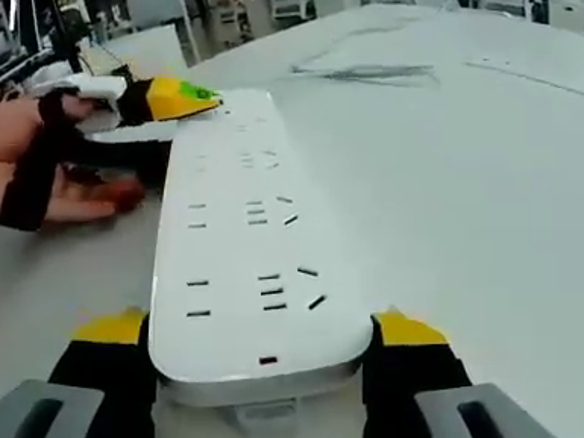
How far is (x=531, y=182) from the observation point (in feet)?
0.564

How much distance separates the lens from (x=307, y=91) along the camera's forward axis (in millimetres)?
335

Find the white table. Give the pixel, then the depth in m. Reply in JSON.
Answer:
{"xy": [534, 184], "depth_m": 0.171}

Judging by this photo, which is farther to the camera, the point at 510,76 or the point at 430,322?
the point at 510,76

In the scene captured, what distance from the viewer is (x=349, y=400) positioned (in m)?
0.107

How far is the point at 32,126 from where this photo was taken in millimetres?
161

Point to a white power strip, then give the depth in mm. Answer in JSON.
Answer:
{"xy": [254, 214], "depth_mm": 128}

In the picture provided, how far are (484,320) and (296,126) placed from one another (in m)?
0.218

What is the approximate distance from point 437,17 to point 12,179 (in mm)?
893

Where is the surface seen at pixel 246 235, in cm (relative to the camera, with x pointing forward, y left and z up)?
(11.9, 1.7, -0.6)

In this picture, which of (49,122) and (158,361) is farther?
(49,122)

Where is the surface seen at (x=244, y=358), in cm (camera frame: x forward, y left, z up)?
(8.0, 1.2, -3.8)

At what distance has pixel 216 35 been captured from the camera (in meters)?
4.513

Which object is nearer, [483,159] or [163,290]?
[163,290]

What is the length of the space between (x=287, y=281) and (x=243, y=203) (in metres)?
0.044

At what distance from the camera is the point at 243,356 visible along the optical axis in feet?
0.265

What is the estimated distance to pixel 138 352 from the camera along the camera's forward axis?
7.8cm

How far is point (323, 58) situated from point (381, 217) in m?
0.345

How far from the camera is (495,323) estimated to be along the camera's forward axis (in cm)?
11.6
